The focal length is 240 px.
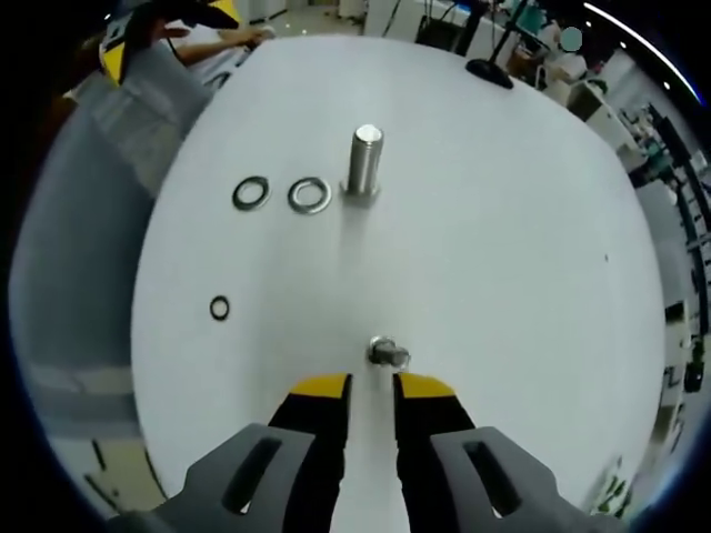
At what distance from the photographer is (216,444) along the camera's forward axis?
4.55 inches

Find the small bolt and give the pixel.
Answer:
(388, 353)

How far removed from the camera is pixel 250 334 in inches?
5.71

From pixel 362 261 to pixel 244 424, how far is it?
150 mm

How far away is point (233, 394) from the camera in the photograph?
13.1cm

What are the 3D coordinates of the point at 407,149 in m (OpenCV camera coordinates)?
(0.041, -0.117, 0.204)

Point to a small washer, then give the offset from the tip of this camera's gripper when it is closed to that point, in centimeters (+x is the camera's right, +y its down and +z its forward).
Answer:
(220,308), offset (-10.9, -3.4, 2.2)

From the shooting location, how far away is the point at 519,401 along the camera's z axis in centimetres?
14.7

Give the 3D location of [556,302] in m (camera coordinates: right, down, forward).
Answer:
(0.192, 0.032, 0.177)

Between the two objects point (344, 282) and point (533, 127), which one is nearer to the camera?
point (344, 282)

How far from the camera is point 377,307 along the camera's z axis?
0.524ft

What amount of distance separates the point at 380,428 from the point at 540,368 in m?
0.153

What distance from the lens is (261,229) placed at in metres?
0.167

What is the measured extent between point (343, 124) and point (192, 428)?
0.310m

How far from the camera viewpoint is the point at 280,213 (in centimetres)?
17.2

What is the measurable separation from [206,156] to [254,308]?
174mm

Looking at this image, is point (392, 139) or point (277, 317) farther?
point (392, 139)

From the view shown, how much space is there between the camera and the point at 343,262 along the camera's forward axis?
6.54 inches
